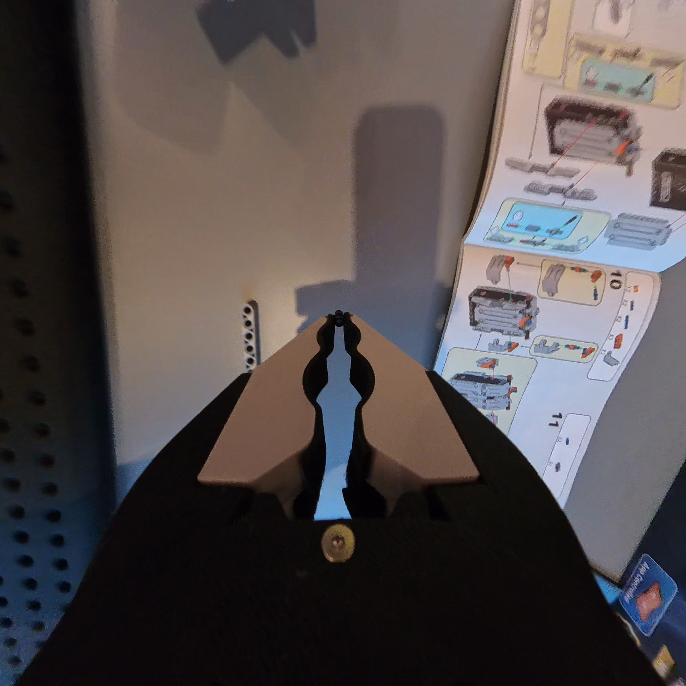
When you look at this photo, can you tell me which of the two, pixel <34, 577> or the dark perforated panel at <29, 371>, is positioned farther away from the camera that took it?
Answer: pixel <34, 577>
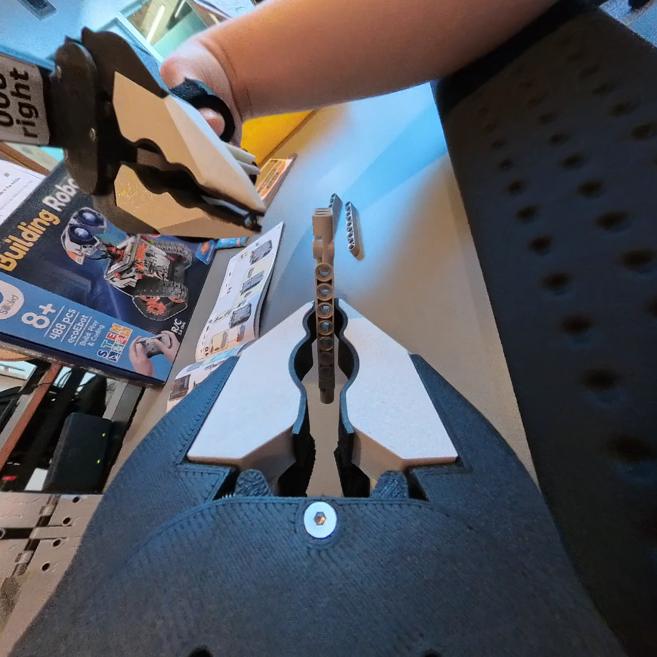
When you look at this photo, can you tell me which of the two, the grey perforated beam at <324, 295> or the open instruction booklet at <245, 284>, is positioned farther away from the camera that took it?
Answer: the open instruction booklet
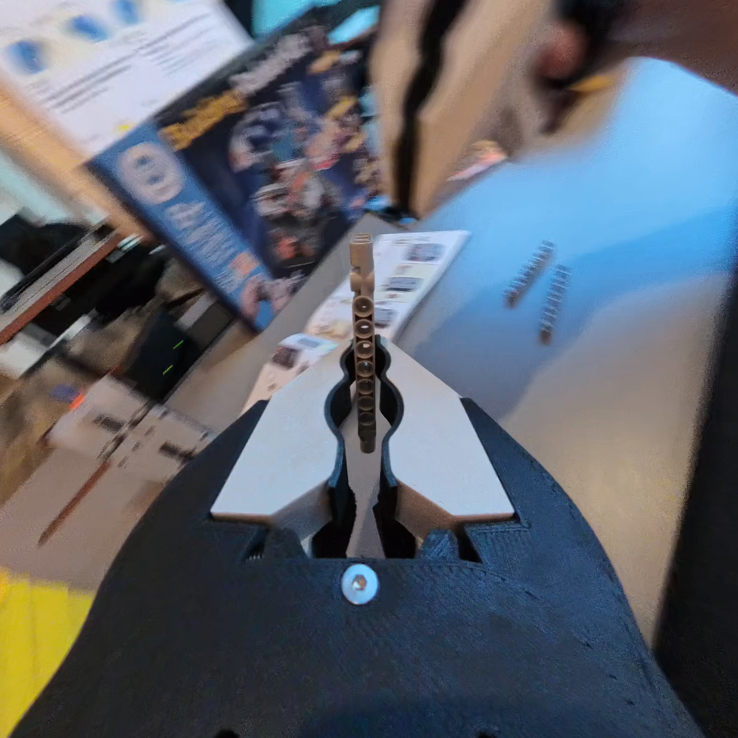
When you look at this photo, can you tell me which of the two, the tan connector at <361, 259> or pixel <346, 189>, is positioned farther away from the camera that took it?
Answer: pixel <346, 189>
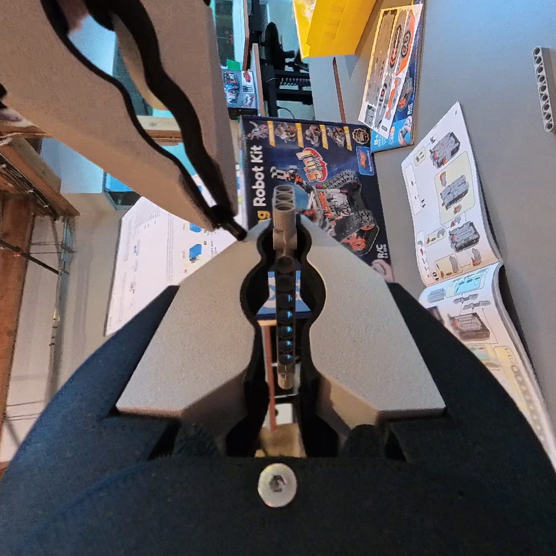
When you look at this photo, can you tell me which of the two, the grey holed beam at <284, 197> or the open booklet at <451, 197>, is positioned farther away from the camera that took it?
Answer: the open booklet
